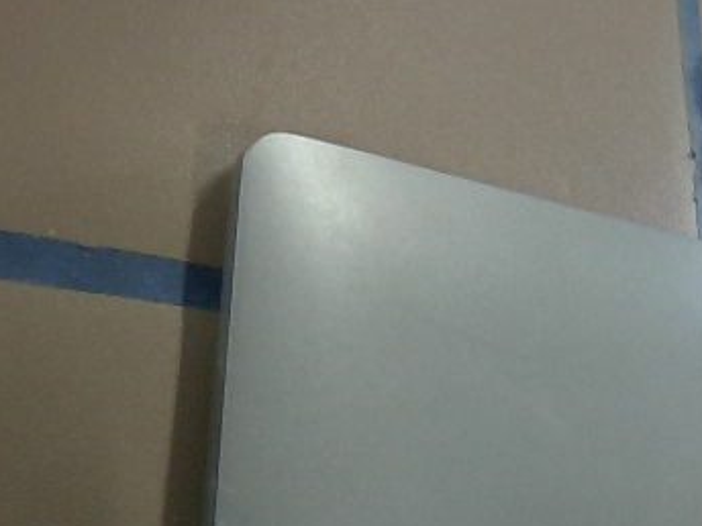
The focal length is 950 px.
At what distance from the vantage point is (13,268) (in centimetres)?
18.2

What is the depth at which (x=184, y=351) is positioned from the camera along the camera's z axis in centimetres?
19.6

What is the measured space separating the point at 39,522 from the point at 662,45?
0.742 feet

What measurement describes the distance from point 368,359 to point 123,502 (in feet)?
0.198

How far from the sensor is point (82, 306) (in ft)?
0.615

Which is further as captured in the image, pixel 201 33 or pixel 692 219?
pixel 692 219

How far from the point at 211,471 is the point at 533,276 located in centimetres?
9.7

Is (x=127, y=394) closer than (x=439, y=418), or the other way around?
(x=127, y=394)

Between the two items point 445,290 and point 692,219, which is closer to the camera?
point 445,290

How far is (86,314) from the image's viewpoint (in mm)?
187

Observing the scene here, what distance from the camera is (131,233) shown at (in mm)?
196

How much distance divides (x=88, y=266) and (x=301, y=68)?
0.073m

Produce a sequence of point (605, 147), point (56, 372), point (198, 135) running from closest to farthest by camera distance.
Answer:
1. point (56, 372)
2. point (198, 135)
3. point (605, 147)

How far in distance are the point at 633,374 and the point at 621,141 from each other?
70 millimetres

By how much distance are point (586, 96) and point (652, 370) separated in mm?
79

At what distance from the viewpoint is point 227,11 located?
221 millimetres

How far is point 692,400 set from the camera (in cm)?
25.5

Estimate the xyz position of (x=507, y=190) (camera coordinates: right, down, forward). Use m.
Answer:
(0.039, -0.018, 0.241)

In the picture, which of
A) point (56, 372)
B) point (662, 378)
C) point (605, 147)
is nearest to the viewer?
point (56, 372)

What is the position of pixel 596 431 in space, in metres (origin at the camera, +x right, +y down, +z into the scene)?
(0.060, 0.041, 0.236)

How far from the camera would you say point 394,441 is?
0.207m

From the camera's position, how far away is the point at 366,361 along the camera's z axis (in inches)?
8.18

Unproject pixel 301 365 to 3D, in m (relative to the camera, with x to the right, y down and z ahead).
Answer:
(-0.011, 0.022, 0.199)
